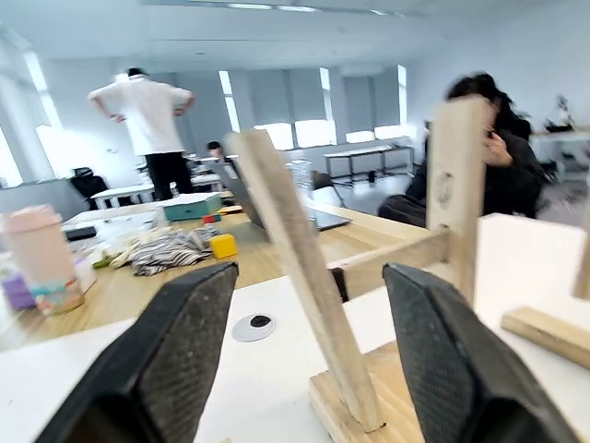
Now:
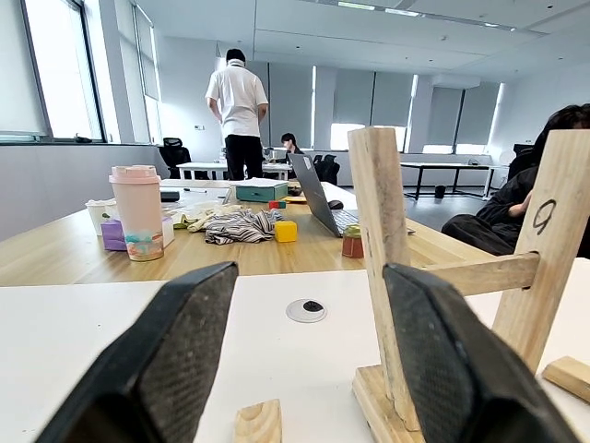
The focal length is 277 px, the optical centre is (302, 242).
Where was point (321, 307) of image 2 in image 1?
[268, 320]
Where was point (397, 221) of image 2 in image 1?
[302, 225]
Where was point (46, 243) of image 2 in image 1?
out of view
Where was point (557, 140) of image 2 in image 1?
[440, 115]
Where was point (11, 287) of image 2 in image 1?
out of view
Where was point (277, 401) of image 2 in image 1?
[228, 440]
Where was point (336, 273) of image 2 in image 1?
[283, 279]
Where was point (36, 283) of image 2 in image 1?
out of view
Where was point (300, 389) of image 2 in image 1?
[257, 418]
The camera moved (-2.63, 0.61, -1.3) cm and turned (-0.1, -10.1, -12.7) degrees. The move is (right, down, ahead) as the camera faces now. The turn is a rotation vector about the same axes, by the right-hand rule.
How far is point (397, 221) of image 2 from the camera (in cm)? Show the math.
In image 1: (302, 225)
Lens distortion: small
With the camera's turn undone = (302, 225) rotated by (0.1, 10.1, 12.7) degrees = (355, 230)
Shift in x = 355 - 397 = -42 px
Pixels from centre = 355 - 302 = 53 px
Depth = (focal length * move right - pixels from centre * move ahead) / shift = (277 * (-2.63) - 53 * (-1.3)) / (-42) = (-728.51 - (-68.9)) / (-42) = -659.61 / (-42) = 15.7 cm
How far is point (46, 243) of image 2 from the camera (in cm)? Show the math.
In image 1: out of view, so can't triangulate
Depth ~ 56.7 cm
